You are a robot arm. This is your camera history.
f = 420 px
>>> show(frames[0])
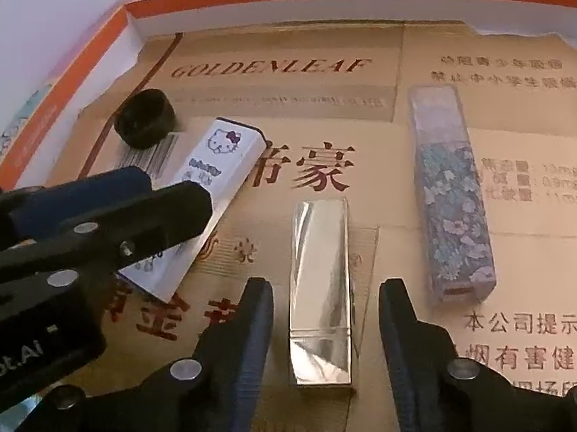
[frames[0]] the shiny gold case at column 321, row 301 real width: 18 millimeters
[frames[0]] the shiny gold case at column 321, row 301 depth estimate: 116 millimeters
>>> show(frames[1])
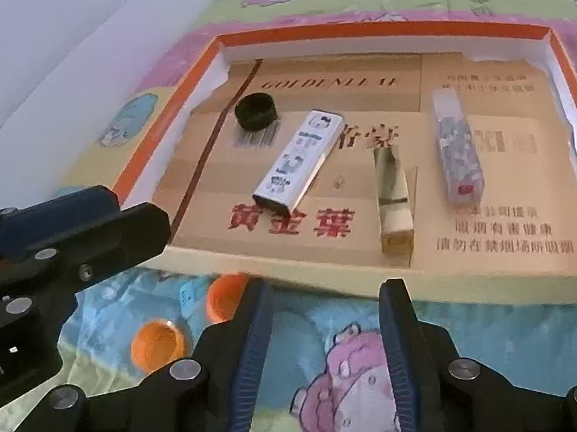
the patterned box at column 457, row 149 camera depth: 231 millimeters
